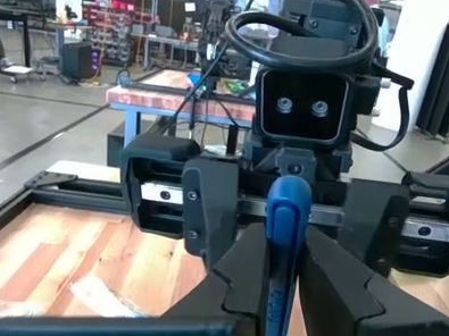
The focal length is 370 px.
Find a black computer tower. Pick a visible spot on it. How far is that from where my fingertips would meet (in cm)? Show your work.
Where the fingertips would meet: pixel (282, 250), depth ≈ 11.0 cm
Black computer tower: pixel (77, 58), depth ≈ 385.6 cm
Ahead = object depth - fingertip depth = 385.6 - 11.0 = 374.6 cm
Right of the fingertips ≈ -179.7 cm
Down from the fingertips ≈ -136.6 cm
Straight-line distance = √(ahead² + right² + down²) = √(374.6² + (-179.7)² + (-136.6)²) = 437.4 cm
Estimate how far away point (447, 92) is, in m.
4.120
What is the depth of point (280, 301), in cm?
10.3
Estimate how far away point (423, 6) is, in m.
3.905
